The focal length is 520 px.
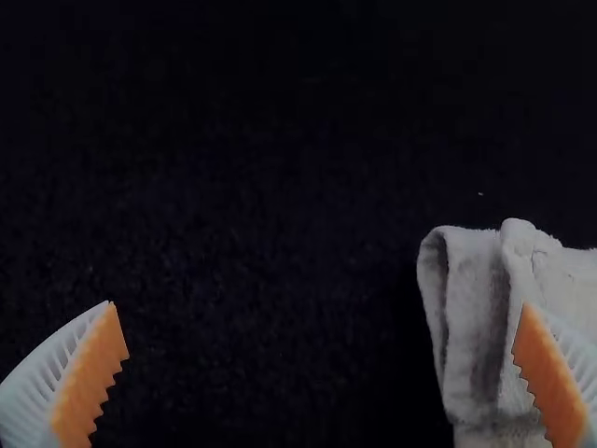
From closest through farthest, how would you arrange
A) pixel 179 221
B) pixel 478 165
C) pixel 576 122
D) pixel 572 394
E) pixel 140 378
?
pixel 572 394 → pixel 140 378 → pixel 179 221 → pixel 478 165 → pixel 576 122

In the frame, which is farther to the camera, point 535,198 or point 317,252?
point 535,198

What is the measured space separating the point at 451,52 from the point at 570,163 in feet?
0.33

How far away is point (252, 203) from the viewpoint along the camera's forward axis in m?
0.20

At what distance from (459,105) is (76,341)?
0.23 m

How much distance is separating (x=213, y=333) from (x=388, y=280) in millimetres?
71

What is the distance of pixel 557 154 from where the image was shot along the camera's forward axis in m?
0.27

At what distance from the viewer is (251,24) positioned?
10.22 inches

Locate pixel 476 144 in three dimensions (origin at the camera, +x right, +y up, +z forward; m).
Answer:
(0.078, 0.046, 0.254)

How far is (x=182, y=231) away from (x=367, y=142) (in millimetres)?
96

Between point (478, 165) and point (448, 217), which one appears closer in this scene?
point (448, 217)

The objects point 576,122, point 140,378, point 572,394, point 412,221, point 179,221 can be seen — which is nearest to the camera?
point 572,394

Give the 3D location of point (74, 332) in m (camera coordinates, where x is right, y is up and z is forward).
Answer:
(-0.058, -0.023, 0.103)

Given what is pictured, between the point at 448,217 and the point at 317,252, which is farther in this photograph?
the point at 448,217

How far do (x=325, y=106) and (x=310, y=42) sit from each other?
0.05 metres

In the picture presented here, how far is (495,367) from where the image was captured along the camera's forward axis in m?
0.16

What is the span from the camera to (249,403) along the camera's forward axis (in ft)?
0.53

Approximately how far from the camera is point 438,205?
22.6 cm

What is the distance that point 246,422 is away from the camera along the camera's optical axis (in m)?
0.16

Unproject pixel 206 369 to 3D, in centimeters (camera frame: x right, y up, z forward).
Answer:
(-4.0, -4.6, 16.5)

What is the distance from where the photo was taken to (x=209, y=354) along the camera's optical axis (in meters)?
0.17

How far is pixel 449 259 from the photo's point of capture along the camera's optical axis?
0.608 feet
